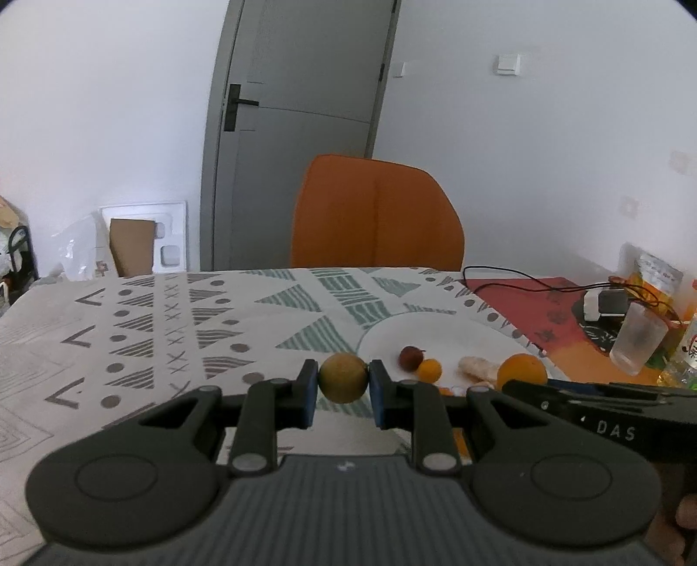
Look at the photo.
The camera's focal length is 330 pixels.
Operator: So which is further, the orange chair at pixel (374, 214) or the white plate at pixel (439, 329)? Answer in a sentence.
Robot: It would be the orange chair.
Operator: Tell me how far into the scene the dark red fruit at pixel (410, 357) sits, measured from the camera. Answer in a sentence.
Robot: That's 30.4 centimeters.
Operator: Order the surface at (137, 79) and the small yellow-green round fruit at pixel (343, 378) by distance to the camera: which is closest? Answer in a sentence.
Robot: The small yellow-green round fruit at pixel (343, 378) is nearer.
